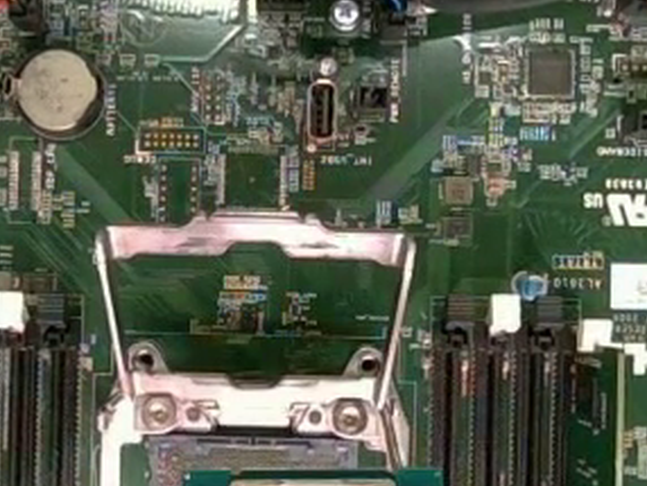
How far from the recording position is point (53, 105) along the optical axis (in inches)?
8.55

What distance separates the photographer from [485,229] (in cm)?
22.7

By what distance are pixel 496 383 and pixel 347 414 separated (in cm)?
3.8

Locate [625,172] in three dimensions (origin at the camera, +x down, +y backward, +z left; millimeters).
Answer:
(-17, -230, -75)

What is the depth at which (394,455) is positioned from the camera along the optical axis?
0.22 metres

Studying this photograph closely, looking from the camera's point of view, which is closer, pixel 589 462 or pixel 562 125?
pixel 589 462

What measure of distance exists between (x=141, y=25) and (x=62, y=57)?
22mm

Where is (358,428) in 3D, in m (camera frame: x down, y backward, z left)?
(0.045, -0.217, -0.008)

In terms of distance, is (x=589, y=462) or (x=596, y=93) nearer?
(x=589, y=462)

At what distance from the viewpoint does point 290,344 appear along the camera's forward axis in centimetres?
22.3

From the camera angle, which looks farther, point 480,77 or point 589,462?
point 480,77

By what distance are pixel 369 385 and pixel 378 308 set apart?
0.066 feet

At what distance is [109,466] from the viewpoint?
216 mm

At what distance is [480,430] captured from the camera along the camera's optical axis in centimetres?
22.2

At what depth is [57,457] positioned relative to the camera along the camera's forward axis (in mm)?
216

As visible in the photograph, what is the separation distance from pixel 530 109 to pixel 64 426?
0.14m

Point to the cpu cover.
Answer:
[259, 243]

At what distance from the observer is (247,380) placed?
21.6 cm
